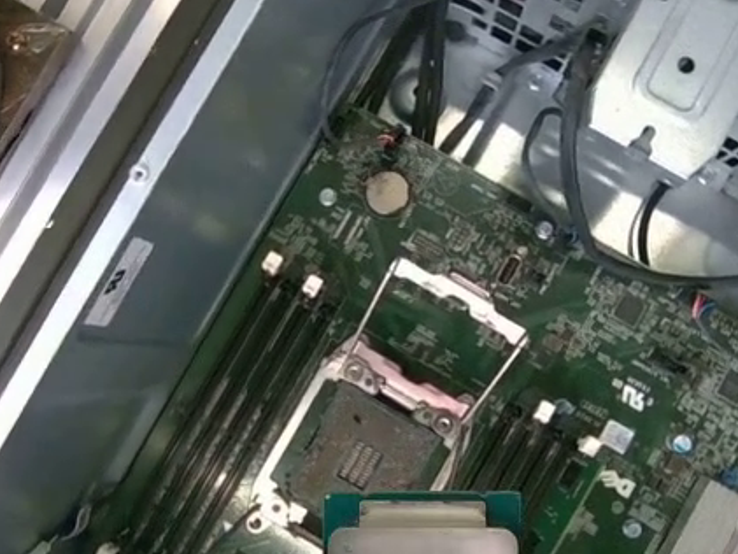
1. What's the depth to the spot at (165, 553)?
The depth of the spot at (165, 553) is 307 millimetres.
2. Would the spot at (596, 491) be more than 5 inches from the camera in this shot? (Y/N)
Y
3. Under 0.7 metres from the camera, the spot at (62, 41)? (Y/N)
Y
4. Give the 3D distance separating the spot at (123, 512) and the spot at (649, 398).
The direct distance between the spot at (123, 512) and the spot at (649, 398) works out to 244 millimetres.
